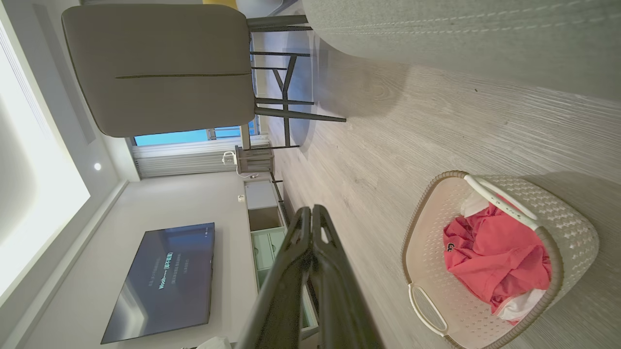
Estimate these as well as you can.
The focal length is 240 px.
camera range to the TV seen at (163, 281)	1.97 m
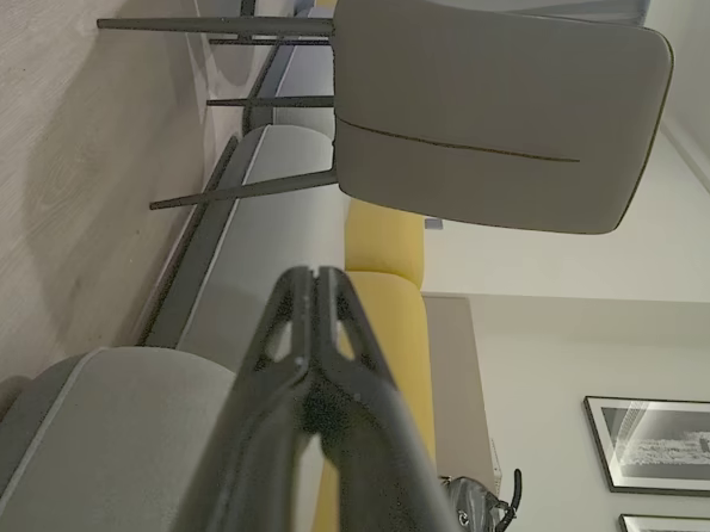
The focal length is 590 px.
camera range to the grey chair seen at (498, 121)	0.96 m
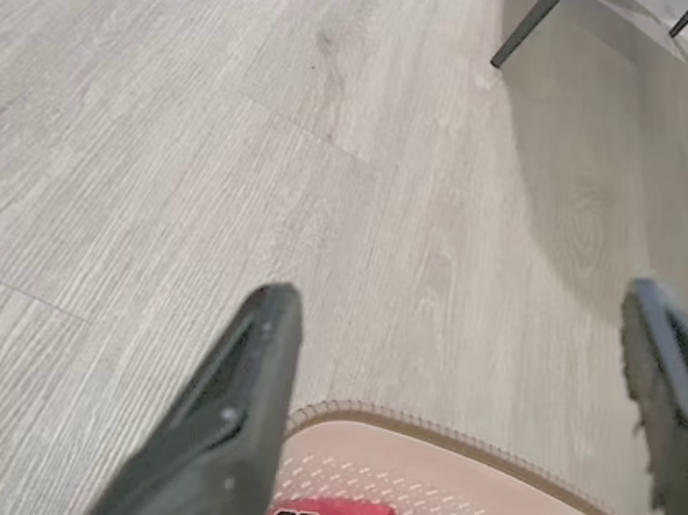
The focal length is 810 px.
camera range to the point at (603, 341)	0.85 m
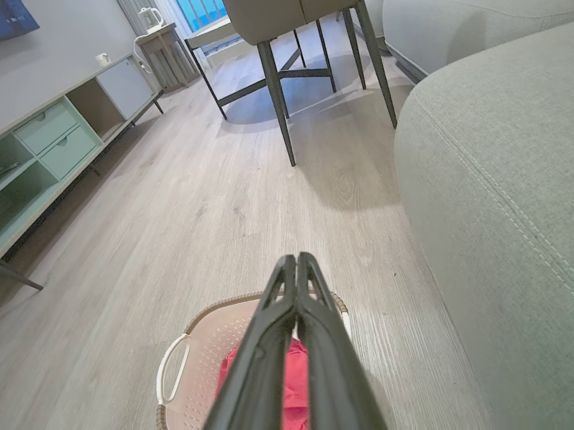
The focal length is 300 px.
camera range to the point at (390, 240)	0.68 m
